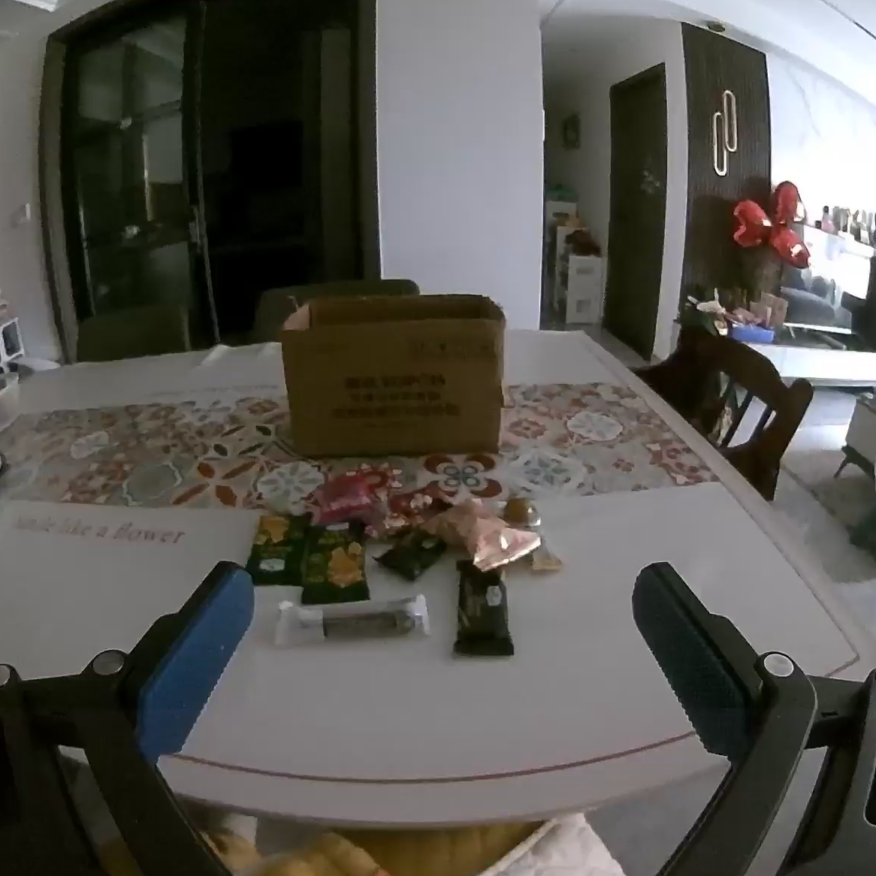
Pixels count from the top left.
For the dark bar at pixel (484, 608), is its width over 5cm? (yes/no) No.
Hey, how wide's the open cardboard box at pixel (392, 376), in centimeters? 22.9cm.
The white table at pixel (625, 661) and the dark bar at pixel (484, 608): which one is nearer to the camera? The white table.
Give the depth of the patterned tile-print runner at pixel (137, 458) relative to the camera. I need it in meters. 0.515m.
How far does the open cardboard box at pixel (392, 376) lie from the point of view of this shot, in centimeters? 47.0cm.
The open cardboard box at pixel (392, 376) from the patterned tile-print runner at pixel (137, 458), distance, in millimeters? 368mm.
